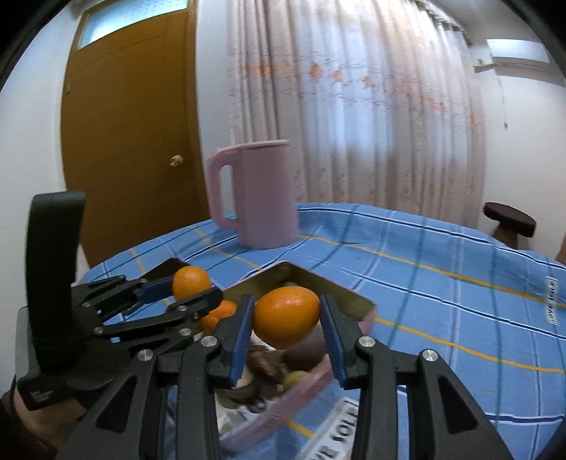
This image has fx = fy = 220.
<question>Check whether the width of the yellow-brown round fruit at (287, 312) is under 2 cm.</question>
<answer>no</answer>
<question>Compare the depth of the yellow-brown round fruit at (287, 312) and the pink jug. Which is farther?</question>
<answer>the pink jug</answer>
<question>The yellow-brown round fruit at (287, 312) is how far from the pink jug at (266, 221)?</question>
<answer>roughly 33.1 cm</answer>
